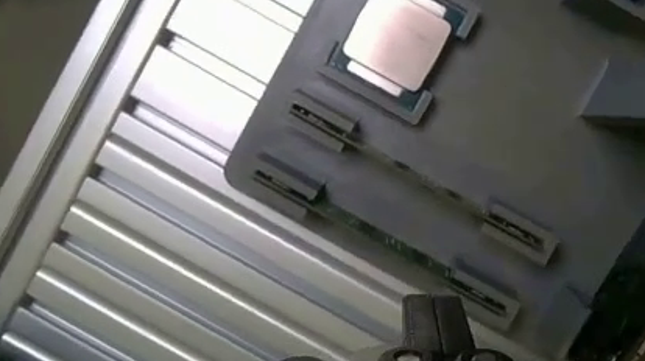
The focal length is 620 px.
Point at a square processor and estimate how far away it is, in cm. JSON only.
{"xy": [398, 39], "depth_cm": 29.2}
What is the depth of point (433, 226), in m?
0.310
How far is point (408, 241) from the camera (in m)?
0.312
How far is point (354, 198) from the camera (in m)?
0.311
